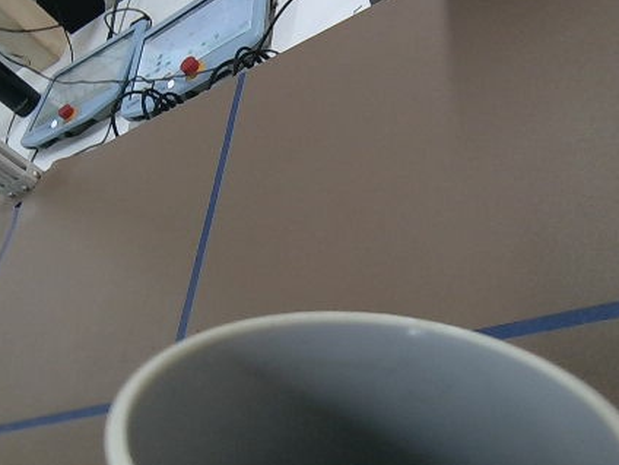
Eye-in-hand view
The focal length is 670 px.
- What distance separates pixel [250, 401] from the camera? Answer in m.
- about 0.141 meters
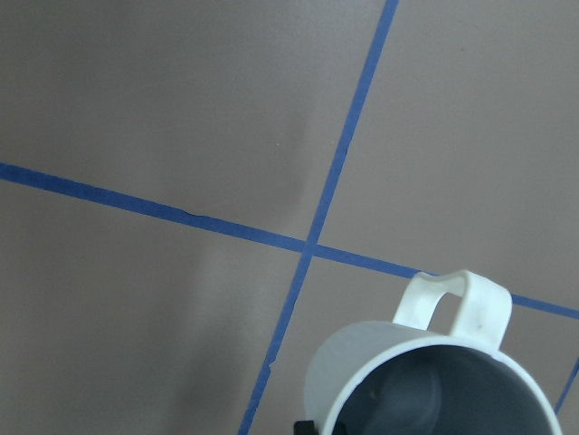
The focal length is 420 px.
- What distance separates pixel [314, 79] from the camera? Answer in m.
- about 0.295 meters
